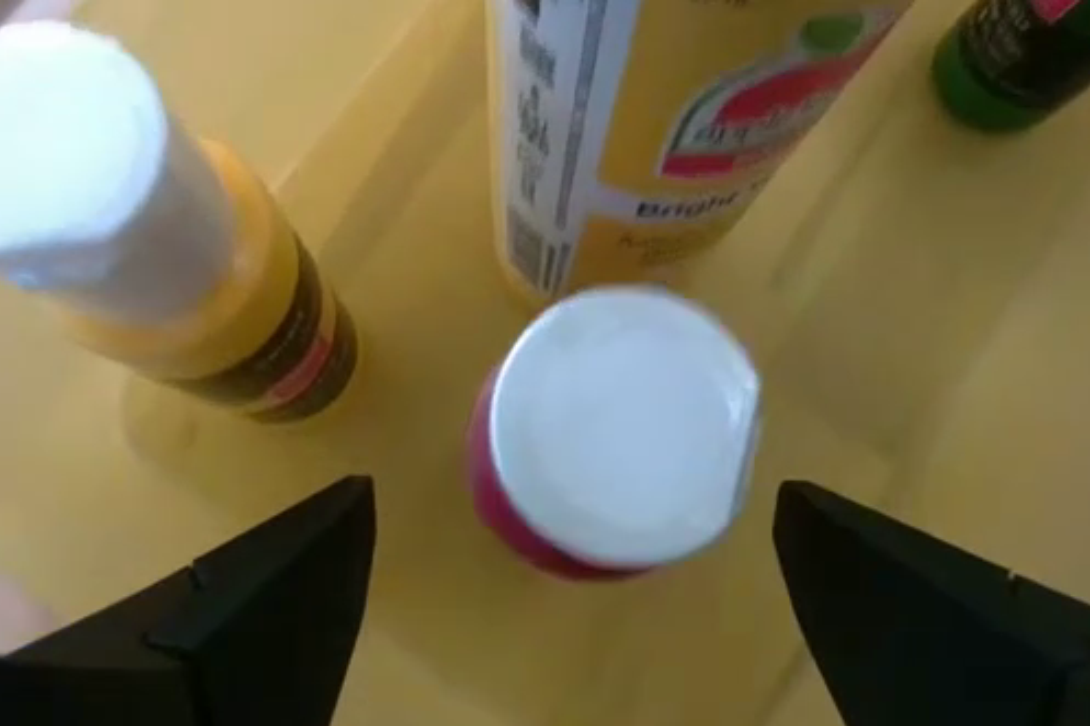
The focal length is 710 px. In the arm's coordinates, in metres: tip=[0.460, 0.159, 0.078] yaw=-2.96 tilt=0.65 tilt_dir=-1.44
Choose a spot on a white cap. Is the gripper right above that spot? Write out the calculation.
White cap: at (62, 187)
Going straight down, the gripper lands at: (579, 524)
Offset right in the image: about -0.055 m
Offset up in the image: about 0.025 m
Image right, in the arm's axes = (cos(yaw), sin(yaw)) = (cos(-2.96), sin(-2.96)) = (-0.984, -0.181)
Image up, in the arm's axes = (-sin(yaw), cos(yaw)) = (0.181, -0.984)
Move = offset right * image right + offset up * image up = -0.055 * (-0.984, -0.181) + 0.025 * (0.181, -0.984) = (0.059, -0.015) m
Target = tip + move = (0.460, 0.159) + (0.059, -0.015) = (0.519, 0.144) m
Length of the move = sqrt(0.059^2 + (-0.015)^2) = 0.061 m
Lined up (within 0.02 m)? 0.061 >= 0.02, so no
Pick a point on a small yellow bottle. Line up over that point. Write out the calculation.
Small yellow bottle: at (110, 211)
Going straight down, the gripper lands at: (579, 524)
Offset right in the image: about -0.051 m
Offset up in the image: about 0.024 m
Image right, in the arm's axes = (cos(yaw), sin(yaw)) = (cos(-2.96), sin(-2.96)) = (-0.984, -0.181)
Image up, in the arm's axes = (-sin(yaw), cos(yaw)) = (0.181, -0.984)
Move = offset right * image right + offset up * image up = -0.051 * (-0.984, -0.181) + 0.024 * (0.181, -0.984) = (0.055, -0.014) m
Target = tip + move = (0.460, 0.159) + (0.055, -0.014) = (0.515, 0.145) m
Length of the move = sqrt(0.055^2 + (-0.014)^2) = 0.057 m
Lined up before the move (within 0.02 m)? 0.057 >= 0.02, so no
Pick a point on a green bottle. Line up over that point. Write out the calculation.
Green bottle: at (1027, 51)
Going straight down, the gripper lands at: (579, 524)
Offset right in the image: about 0.105 m
Offset up in the image: about 0.105 m
Image right, in the arm's axes = (cos(yaw), sin(yaw)) = (cos(-2.96), sin(-2.96)) = (-0.984, -0.181)
Image up, in the arm's axes = (-sin(yaw), cos(yaw)) = (0.181, -0.984)
Move = offset right * image right + offset up * image up = 0.105 * (-0.984, -0.181) + 0.105 * (0.181, -0.984) = (-0.084, -0.122) m
Target = tip + move = (0.460, 0.159) + (-0.084, -0.122) = (0.376, 0.037) m
Length of the move = sqrt((-0.084)^2 + (-0.122)^2) = 0.148 m
Lined up before the move (within 0.02 m)? 0.148 >= 0.02, so no
